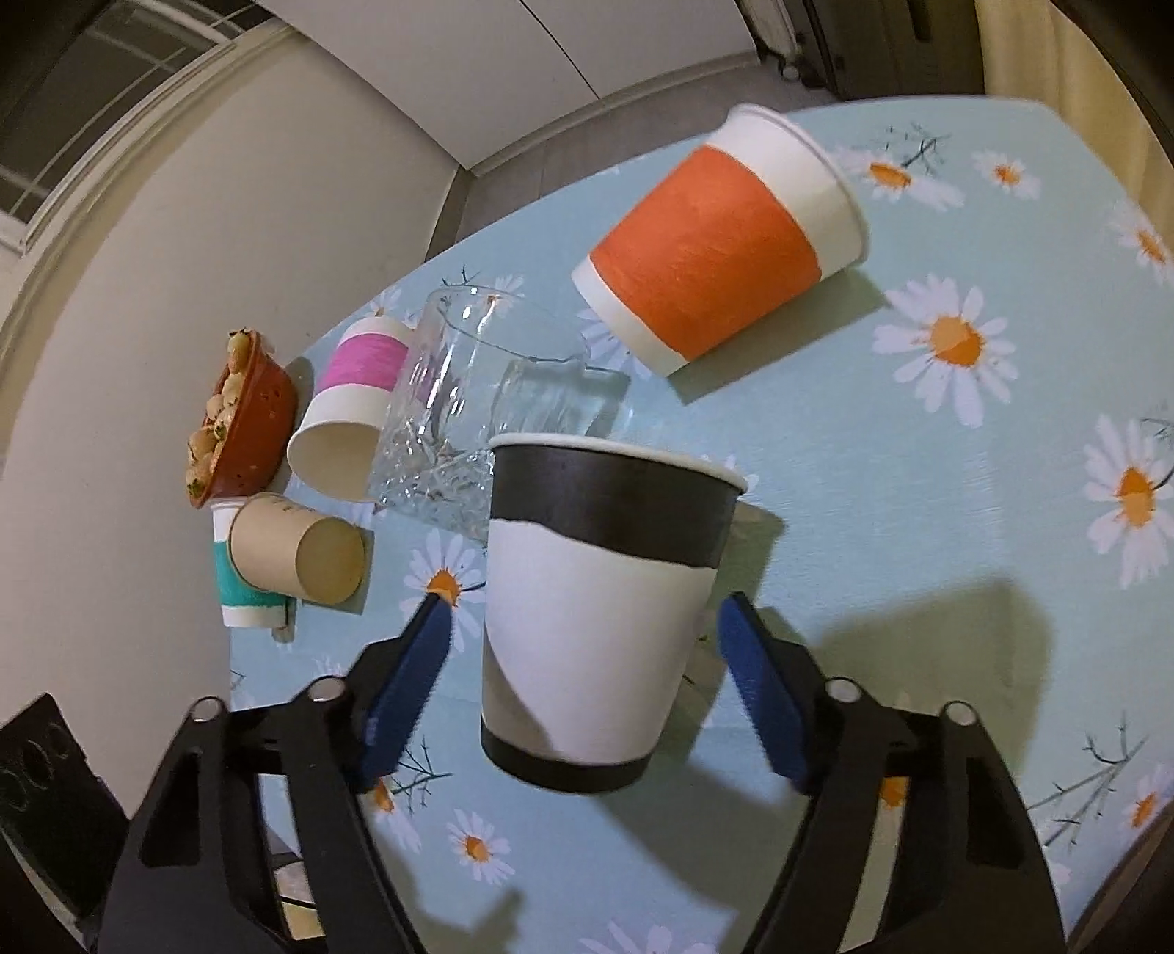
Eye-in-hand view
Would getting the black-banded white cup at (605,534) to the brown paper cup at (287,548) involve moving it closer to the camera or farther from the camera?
Farther.

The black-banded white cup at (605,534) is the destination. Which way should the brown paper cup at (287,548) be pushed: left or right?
Right.

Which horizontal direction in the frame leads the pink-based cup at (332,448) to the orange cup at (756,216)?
Right.

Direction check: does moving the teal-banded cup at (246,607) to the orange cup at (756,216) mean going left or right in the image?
Right.

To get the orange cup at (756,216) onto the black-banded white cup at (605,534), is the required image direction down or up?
Down.

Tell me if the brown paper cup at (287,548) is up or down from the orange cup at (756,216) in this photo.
Down.

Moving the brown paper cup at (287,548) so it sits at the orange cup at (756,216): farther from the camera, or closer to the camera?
Closer.

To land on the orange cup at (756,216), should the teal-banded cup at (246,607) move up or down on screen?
Up.

